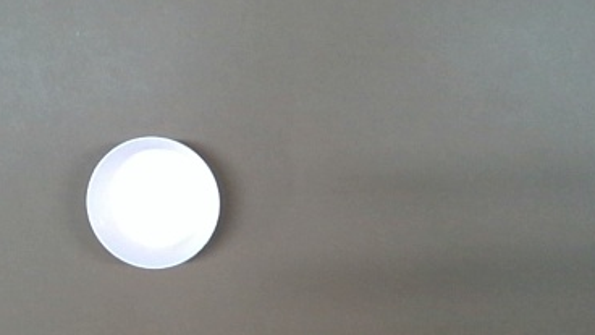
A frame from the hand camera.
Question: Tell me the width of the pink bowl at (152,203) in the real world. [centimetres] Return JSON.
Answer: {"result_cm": 12.6}

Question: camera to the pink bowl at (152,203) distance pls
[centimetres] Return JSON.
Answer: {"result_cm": 60.0}

